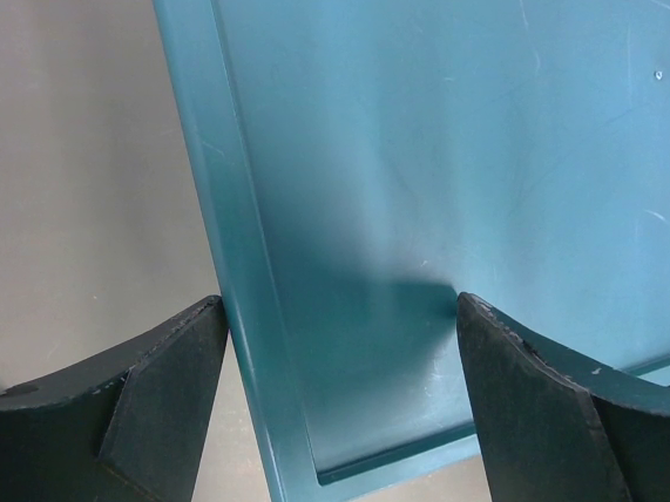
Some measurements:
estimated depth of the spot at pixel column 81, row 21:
25 centimetres
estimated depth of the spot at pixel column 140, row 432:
9 centimetres
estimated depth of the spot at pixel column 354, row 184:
13 centimetres
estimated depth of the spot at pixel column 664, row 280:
17 centimetres
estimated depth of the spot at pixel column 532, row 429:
9 centimetres
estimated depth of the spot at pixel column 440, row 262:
14 centimetres
